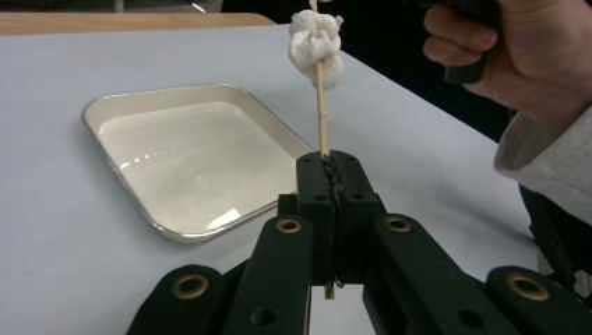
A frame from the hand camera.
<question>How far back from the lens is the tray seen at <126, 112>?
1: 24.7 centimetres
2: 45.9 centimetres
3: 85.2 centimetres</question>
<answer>1: 24.7 centimetres</answer>
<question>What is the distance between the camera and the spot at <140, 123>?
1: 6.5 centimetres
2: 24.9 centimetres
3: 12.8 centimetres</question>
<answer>2: 24.9 centimetres</answer>
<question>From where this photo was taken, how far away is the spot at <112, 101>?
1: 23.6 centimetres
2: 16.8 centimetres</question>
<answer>1: 23.6 centimetres</answer>
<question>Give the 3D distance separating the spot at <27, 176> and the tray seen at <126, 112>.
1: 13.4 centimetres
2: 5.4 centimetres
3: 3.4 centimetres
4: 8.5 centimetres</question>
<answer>4: 8.5 centimetres</answer>
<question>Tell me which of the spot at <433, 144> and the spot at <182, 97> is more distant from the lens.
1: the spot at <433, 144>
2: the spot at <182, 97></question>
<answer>1: the spot at <433, 144></answer>
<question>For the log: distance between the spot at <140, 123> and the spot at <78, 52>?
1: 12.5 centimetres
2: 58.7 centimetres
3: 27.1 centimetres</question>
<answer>1: 12.5 centimetres</answer>
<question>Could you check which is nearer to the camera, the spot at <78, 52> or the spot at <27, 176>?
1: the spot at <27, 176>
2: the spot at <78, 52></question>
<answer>1: the spot at <27, 176></answer>
